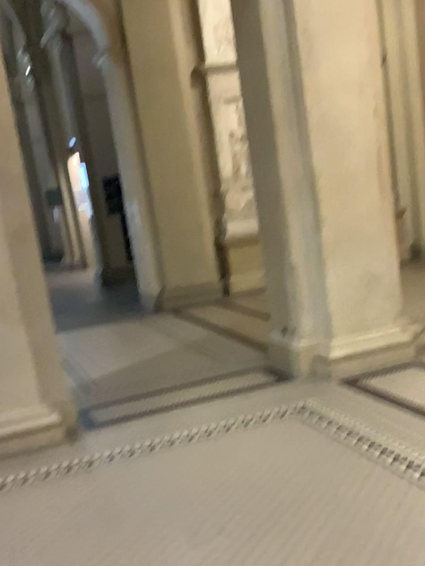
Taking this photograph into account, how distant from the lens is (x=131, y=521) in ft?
12.0

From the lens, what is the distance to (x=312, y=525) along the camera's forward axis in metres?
3.33

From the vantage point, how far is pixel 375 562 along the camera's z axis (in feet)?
9.61

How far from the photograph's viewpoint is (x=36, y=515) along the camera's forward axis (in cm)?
392

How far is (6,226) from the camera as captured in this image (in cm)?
493

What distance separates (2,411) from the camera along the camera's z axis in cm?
489

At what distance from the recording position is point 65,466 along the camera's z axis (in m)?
4.54

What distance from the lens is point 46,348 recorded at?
5002mm

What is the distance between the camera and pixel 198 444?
4.61m
